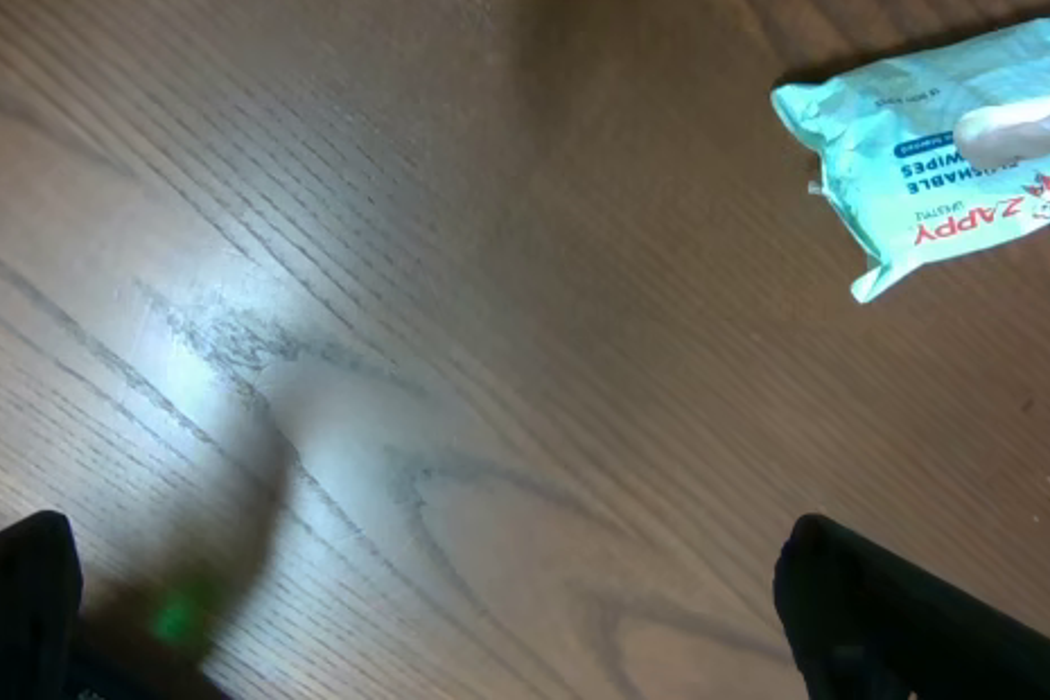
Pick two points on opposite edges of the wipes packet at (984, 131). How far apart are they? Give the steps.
Real span ≈ 6.9 cm
Opposite edges: (958, 43), (1015, 236)
Span in pixels = √((1015 - 958)² + (236 - 43)²) = 201 px
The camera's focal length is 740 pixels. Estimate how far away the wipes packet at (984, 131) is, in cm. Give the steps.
Depth = focal length · real span / span in pixels = 740 · 6.9 / 201 = 25.4 cm
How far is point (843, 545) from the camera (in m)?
0.082
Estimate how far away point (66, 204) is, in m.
0.285
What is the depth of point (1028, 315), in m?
0.290
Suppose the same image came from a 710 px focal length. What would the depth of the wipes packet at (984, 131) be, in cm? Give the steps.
Depth = focal length · real span / span in pixels = 710 · 6.9 / 201 = 24.4 cm
